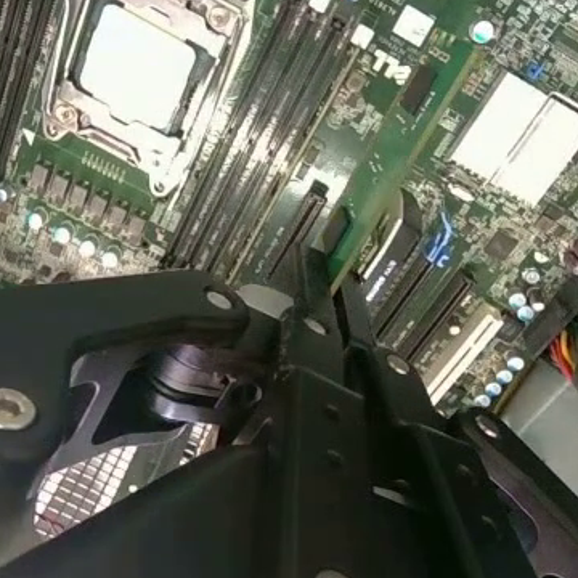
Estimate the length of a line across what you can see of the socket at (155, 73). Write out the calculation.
Physical size ≈ 7.7 cm
Edge pixels: (56, 41), (224, 96)
Apparent size = √((224 − 56)² + (96 − 41)²) = 177 px
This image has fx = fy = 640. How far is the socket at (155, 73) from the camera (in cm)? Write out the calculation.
Distance from the camera = focal length × physical size ÷ apparent size = 640 × 7.7 ÷ 177 = 27.8 cm
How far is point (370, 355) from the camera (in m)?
0.132
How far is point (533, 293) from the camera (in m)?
0.302
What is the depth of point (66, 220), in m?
0.320
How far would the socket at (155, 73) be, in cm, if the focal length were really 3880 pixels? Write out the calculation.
Distance from the camera = focal length × physical size ÷ apparent size = 3880 × 7.7 ÷ 177 = 168.8 cm
